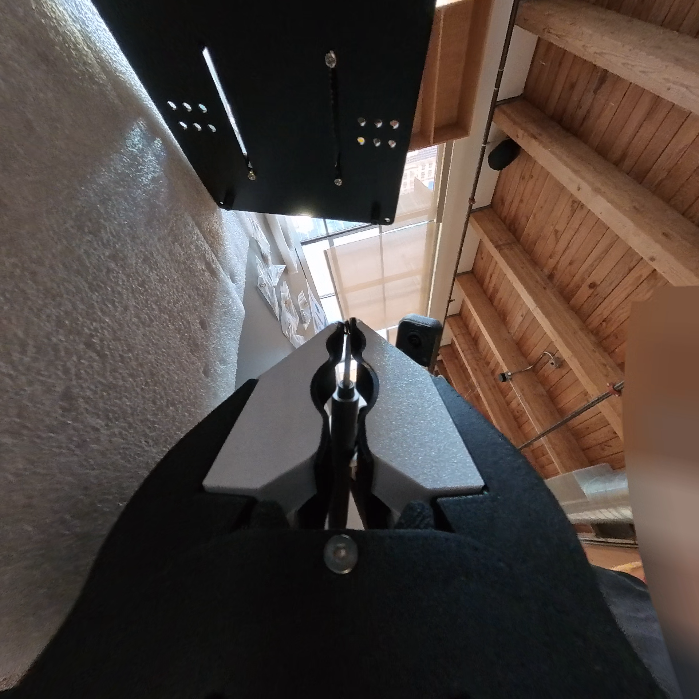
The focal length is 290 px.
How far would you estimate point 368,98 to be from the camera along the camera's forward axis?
13.3cm

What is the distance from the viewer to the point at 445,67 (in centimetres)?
272.0

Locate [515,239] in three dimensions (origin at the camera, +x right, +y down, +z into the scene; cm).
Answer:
(209.0, -138.8, 369.6)

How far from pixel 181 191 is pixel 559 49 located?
390.3 cm

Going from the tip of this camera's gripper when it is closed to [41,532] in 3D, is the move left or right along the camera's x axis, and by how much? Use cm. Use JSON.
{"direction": "left", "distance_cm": 6.1}

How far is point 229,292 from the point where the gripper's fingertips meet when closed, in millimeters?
87

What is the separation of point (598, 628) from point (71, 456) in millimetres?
107

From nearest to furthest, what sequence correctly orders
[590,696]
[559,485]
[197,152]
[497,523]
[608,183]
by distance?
[590,696]
[497,523]
[197,152]
[608,183]
[559,485]

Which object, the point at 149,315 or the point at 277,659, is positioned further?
the point at 149,315

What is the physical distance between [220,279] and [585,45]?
3170 millimetres

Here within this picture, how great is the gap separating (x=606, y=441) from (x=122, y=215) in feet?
13.695

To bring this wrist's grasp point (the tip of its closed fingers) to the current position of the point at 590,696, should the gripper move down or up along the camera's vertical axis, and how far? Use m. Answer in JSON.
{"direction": "down", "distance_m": 0.058}

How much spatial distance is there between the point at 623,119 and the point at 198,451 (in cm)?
337.9

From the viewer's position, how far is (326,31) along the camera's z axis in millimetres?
112

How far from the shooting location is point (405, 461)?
0.069 metres

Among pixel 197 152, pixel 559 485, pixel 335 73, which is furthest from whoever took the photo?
pixel 559 485

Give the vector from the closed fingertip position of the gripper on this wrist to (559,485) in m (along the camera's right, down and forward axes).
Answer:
(2.055, 1.345, 2.717)

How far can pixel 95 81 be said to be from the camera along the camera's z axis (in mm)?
110

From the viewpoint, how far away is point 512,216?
12.025 ft

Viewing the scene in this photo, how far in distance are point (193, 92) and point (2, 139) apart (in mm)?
101

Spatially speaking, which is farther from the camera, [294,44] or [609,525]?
[609,525]

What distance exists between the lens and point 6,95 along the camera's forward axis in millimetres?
74

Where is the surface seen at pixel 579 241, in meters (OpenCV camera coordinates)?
(2.183, -1.027, 2.780)

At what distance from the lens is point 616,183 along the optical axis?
218.8 centimetres

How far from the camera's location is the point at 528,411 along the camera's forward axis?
3785 mm

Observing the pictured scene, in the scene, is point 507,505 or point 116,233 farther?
point 116,233

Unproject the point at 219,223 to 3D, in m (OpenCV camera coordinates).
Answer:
(-0.092, -0.089, 0.207)
